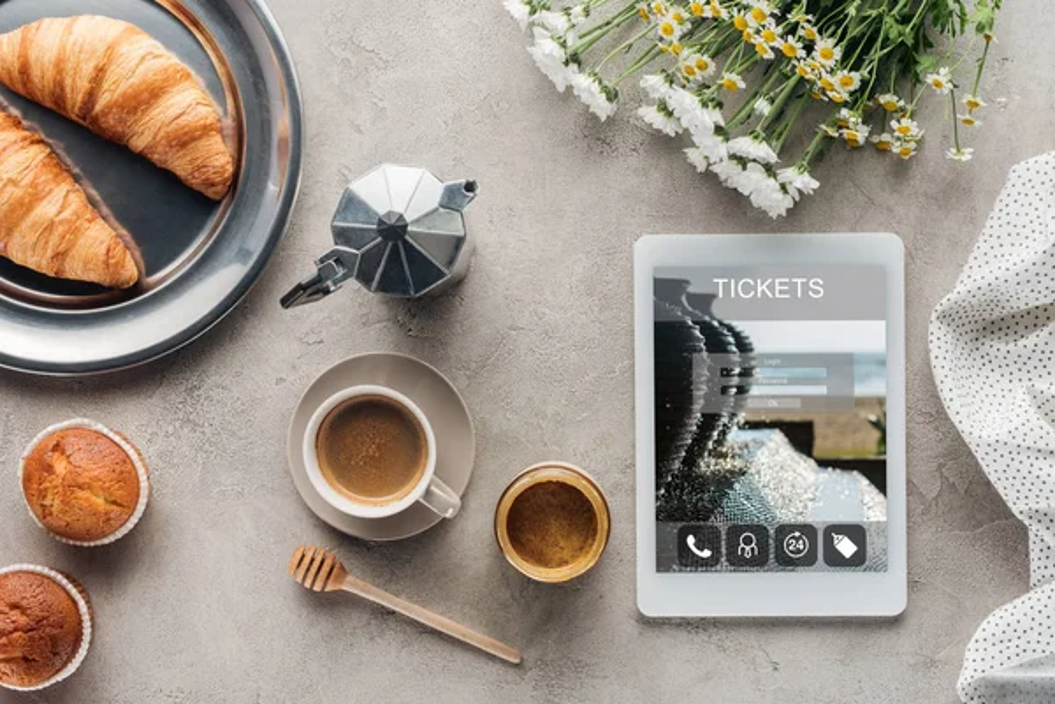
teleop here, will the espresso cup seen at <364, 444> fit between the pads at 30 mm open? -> No.
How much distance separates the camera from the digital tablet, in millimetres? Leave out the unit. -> 840
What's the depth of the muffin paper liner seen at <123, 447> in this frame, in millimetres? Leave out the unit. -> 822
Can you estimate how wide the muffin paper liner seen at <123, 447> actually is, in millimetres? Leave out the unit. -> 70
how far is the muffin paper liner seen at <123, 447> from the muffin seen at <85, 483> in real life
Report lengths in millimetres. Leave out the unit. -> 29
